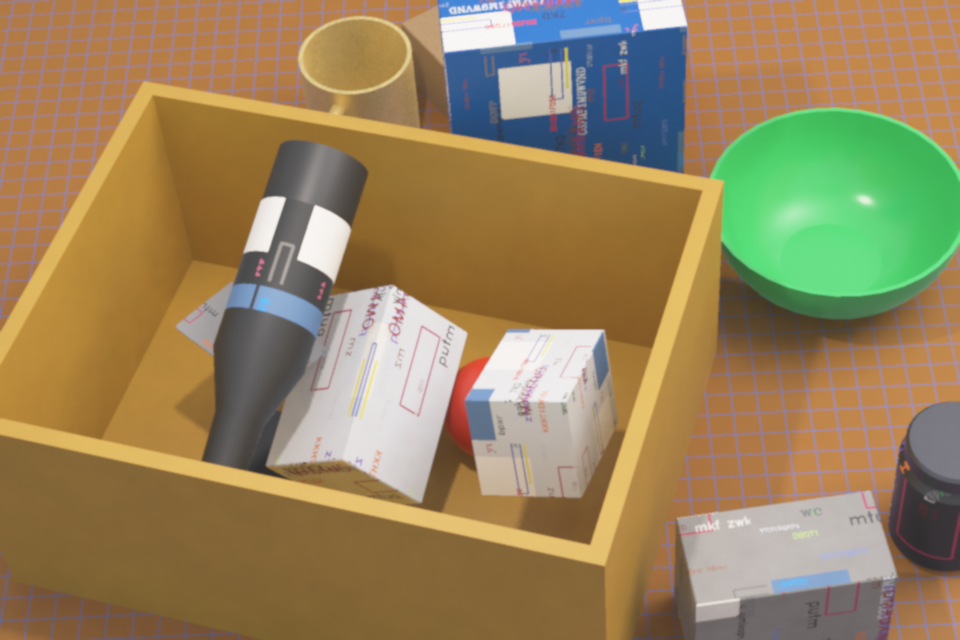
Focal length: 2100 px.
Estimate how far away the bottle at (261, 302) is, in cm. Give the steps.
Physical size ≈ 5.9 cm
Endpoints: (230, 292), (320, 322)
Apparent size = √((320 - 230)² + (322 - 292)²) = 95 px
Depth = focal length × physical size / apparent size = 2100 × 5.9 / 95 = 130.4 cm
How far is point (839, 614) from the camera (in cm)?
125.6
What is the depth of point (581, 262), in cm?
141.4
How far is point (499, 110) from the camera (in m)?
1.38
